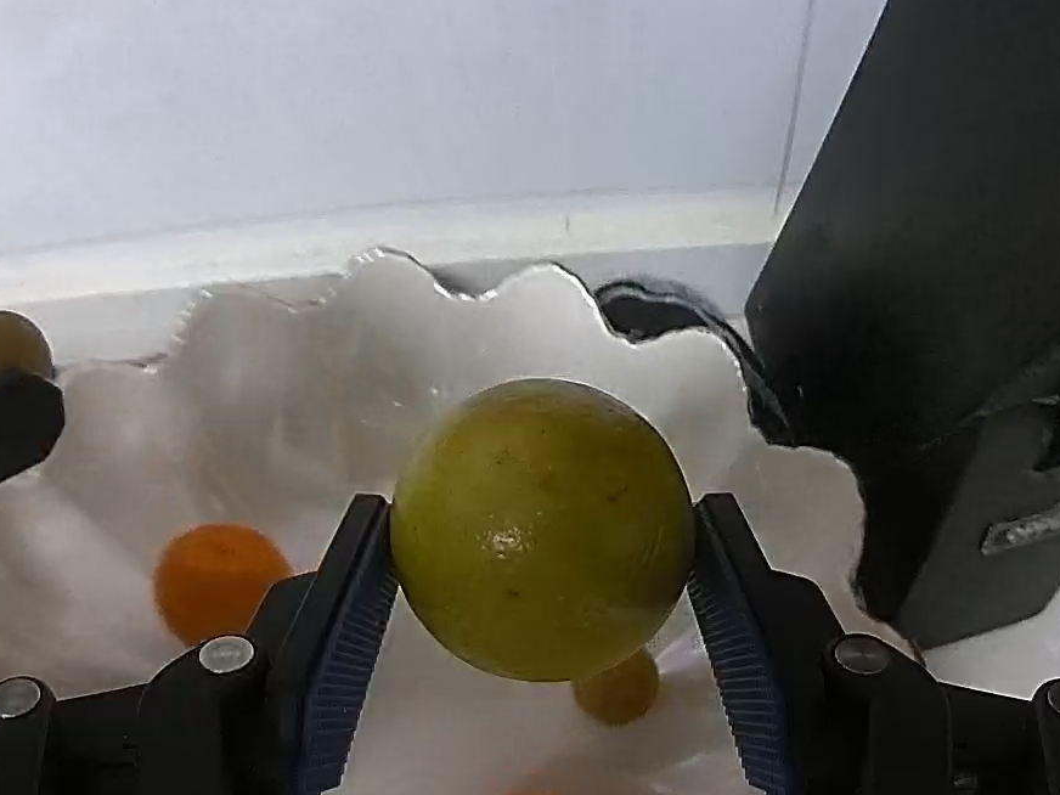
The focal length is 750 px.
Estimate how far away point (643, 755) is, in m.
0.192
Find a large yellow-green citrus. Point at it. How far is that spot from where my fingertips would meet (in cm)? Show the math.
Where the fingertips would meet: at (549, 515), depth ~ 12.9 cm
Large yellow-green citrus: at (541, 523), depth ~ 9.6 cm
Forward = object depth - fingertip depth = 9.6 - 12.9 = -3.3 cm
Right of the fingertips ~ -0.1 cm
Down from the fingertips ~ -0.8 cm
Total distance = sqrt(forward**2 + right**2 + down**2) = sqrt((-3.3)**2 + (-0.1)**2 + (-0.8)**2) = 3.4 cm
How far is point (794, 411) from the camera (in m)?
0.265
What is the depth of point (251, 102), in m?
0.270
